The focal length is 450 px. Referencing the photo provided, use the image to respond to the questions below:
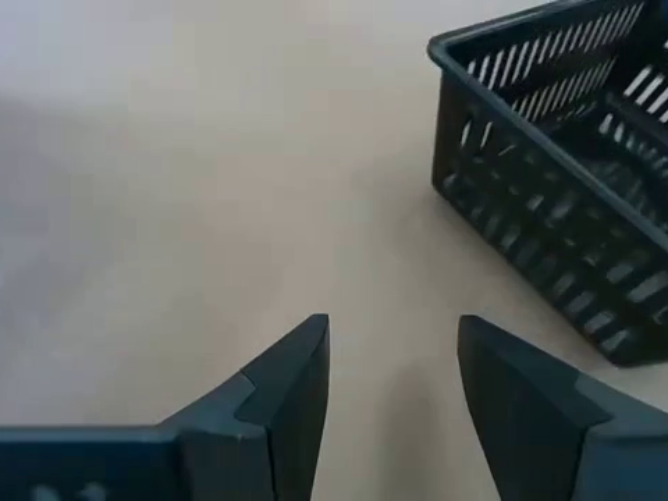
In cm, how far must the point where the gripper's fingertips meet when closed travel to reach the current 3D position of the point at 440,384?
3.5

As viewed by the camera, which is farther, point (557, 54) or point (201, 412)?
point (557, 54)

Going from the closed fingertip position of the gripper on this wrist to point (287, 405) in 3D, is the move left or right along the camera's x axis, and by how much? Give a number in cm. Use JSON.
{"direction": "left", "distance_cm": 2.2}

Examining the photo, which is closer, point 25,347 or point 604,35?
point 25,347

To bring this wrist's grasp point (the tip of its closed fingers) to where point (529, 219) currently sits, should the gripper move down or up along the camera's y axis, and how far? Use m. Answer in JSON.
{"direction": "up", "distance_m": 0.029}

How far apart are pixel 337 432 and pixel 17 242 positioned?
0.361 feet

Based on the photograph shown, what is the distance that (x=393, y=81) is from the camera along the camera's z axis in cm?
21.3

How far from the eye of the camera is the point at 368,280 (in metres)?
0.149

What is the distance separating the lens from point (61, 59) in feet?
0.614

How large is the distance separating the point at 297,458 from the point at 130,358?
2.81 inches

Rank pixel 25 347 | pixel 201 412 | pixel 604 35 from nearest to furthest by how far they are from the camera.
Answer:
1. pixel 201 412
2. pixel 25 347
3. pixel 604 35

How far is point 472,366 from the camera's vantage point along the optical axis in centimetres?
9.3

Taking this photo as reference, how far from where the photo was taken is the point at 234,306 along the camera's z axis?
137mm

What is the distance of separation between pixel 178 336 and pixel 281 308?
3.0cm

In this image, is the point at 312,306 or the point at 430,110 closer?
the point at 312,306

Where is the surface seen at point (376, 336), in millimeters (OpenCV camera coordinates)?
(13, 26, 138)

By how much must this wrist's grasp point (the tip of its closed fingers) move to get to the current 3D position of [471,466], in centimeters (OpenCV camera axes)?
(2.2, 3.9, 1.1)

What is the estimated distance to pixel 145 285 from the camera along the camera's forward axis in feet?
0.448

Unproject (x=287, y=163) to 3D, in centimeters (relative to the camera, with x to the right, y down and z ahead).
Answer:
(-1.8, -3.3, 17.3)

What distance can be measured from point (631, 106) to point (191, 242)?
21.1 cm

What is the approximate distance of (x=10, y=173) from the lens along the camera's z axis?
15.2 centimetres

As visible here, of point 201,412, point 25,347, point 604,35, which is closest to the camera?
point 201,412

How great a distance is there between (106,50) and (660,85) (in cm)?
24.6

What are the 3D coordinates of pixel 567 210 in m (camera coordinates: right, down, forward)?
(0.059, -0.010, 0.111)

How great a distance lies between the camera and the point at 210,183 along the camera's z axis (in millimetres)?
162

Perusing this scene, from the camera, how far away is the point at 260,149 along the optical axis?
0.576 feet

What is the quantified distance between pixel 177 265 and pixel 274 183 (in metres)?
0.047
